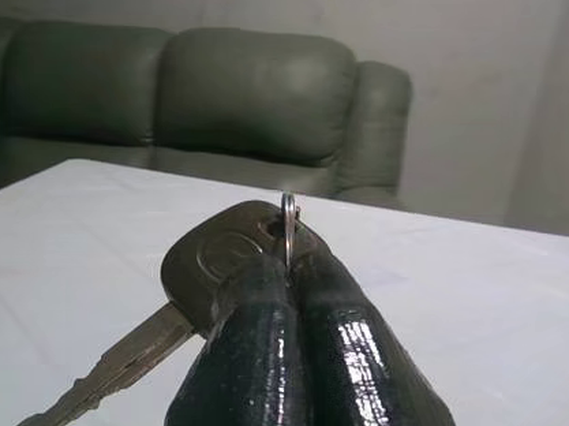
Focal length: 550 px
The distance between the lens and the single key at pixel column 126, row 358 is 10.8 cm.
Along the camera's viewing axis, the point at column 227, row 251 is 11.4 cm out.
Of the point at column 531, row 402 and the point at column 53, row 413, the one sitting further away is the point at column 531, row 402.
Relative to the camera, the point at column 296, row 236 sits at a depth of 10.6 cm.
The depth of the point at column 41, row 256 is 45.6 cm.
